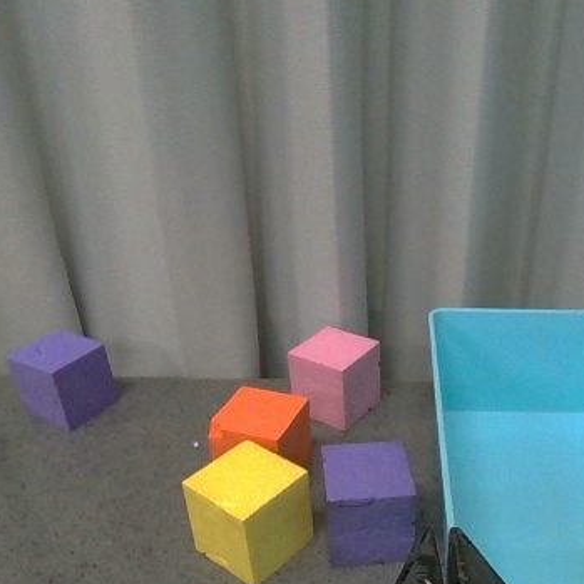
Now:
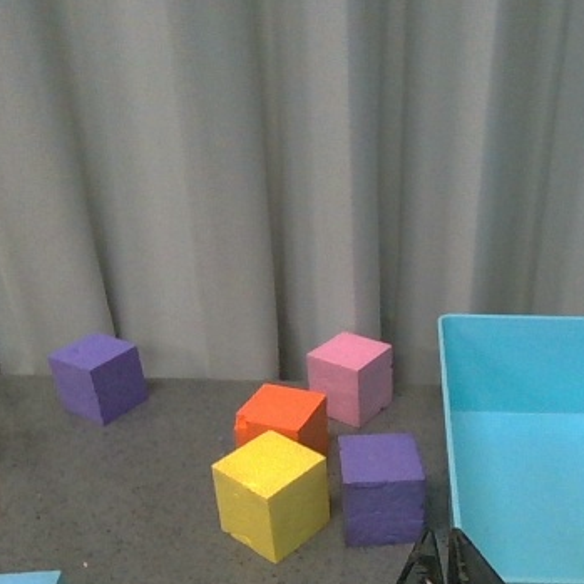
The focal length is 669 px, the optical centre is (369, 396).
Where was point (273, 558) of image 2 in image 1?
[252, 581]
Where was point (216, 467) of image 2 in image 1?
[188, 484]
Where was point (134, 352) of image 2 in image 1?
[101, 351]
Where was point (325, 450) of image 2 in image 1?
[307, 462]
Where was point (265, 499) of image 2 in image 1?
[240, 521]
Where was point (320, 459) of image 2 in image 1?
[302, 473]
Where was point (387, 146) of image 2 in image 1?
[372, 125]
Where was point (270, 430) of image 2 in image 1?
[247, 440]
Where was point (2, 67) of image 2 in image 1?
out of view
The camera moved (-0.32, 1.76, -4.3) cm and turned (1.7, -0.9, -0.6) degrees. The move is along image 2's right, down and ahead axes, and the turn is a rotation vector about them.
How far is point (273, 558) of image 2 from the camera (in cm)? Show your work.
In image 1: (252, 581)
Lens distortion: small
Without the rotation = (252, 581) rotated by (-1.7, 0.9, 0.6) degrees = (260, 601)
Disparity in y = 601 − 558 = 43 px
Pixels from centre = 601 − 396 = 205 px
Depth = (focal length × move down − pixels from centre × move ahead) ÷ disparity = (669 × 1.76 − 205 × (-4.3)) ÷ 43 = (1177.44 − (-881.5)) ÷ 43 = 2058.94 ÷ 43 = 47.9 cm
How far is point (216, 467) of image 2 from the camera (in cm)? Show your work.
In image 1: (188, 484)
Lens distortion: small
Without the rotation = (188, 484) rotated by (-1.7, 0.9, 0.6) degrees = (197, 502)
Disparity in y = 502 − 467 = 35 px
Pixels from centre = 502 − 396 = 106 px
Depth = (focal length × move down − pixels from centre × move ahead) ÷ disparity = (669 × 1.76 − 106 × (-4.3)) ÷ 35 = (1177.44 − (-455.8)) ÷ 35 = 1633.24 ÷ 35 = 46.7 cm
